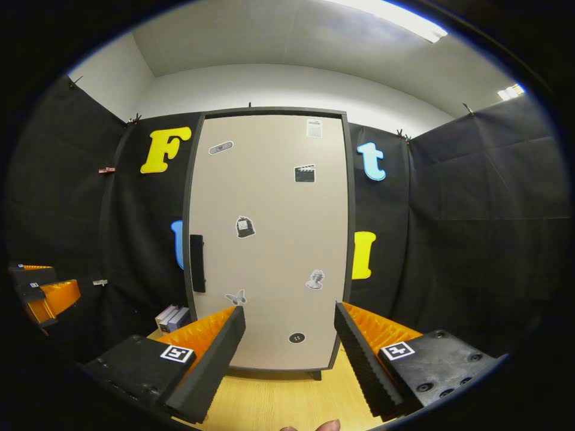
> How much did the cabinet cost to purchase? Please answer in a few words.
Cannot be determined from the photo.
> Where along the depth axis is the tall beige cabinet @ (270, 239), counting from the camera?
372 mm
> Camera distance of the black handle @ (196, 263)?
346 mm
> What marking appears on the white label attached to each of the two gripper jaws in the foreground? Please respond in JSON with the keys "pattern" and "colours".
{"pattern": "square black-and-white fiducial-style marker", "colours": ["black", "white"]}
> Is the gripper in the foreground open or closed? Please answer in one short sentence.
The gripper is open.
